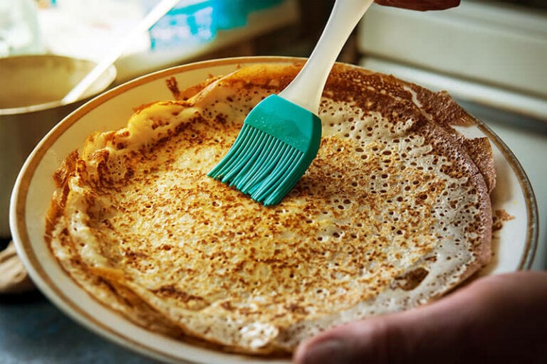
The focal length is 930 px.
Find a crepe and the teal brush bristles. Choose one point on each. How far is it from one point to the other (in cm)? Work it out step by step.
Crepe: at (292, 248), depth ~ 41.9 cm
Teal brush bristles: at (271, 150), depth ~ 45.9 cm
Difference in the image plane ~ 4.7 cm
Depth difference = 45.9 - 41.9 = 4.0 cm
Total distance = sqrt(difference in the image plane**2 + depth difference**2) = sqrt(4.7**2 + 4.0**2) = 6.2 cm
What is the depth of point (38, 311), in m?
0.44
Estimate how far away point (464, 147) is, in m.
0.48
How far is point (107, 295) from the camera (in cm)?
38.2
